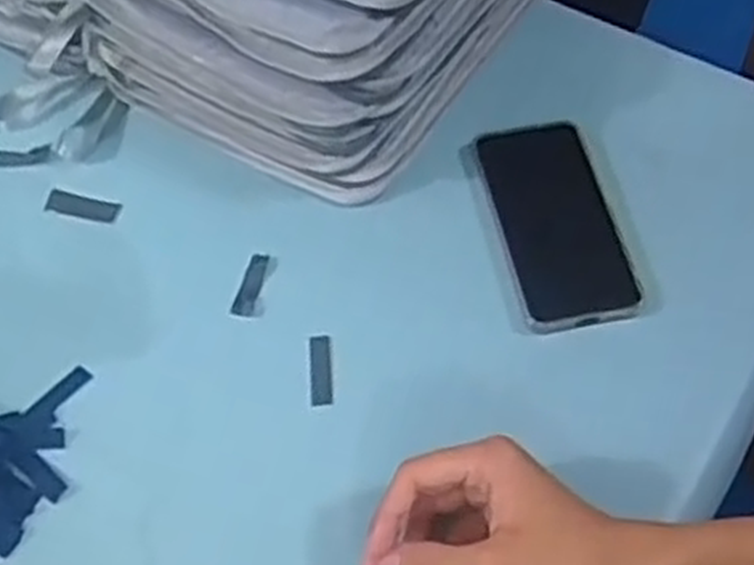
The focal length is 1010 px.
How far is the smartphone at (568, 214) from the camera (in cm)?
67.7
